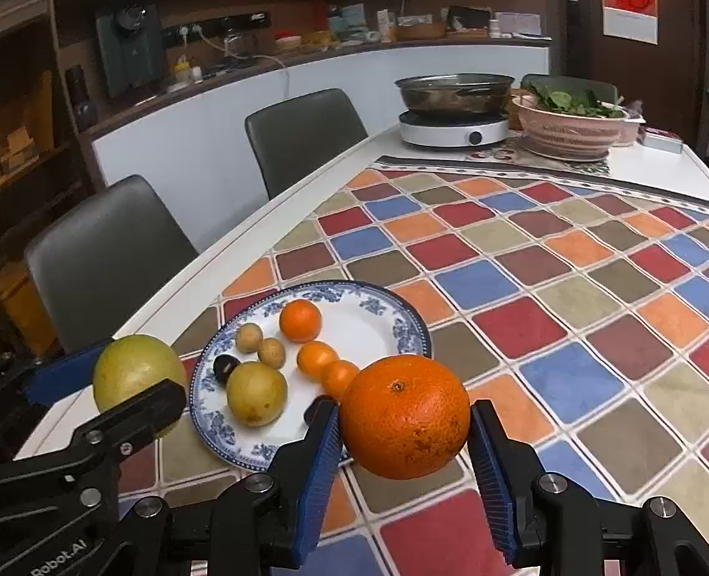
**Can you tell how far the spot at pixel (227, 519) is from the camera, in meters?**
Roughly 0.063 m.

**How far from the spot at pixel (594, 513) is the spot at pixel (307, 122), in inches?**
They're about 40.4 in apart.

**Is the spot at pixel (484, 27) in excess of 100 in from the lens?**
no

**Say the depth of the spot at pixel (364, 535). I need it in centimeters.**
Its depth is about 20.4 cm.

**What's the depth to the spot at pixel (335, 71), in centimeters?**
About 150.6 cm.

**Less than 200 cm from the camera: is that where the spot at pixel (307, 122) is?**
yes

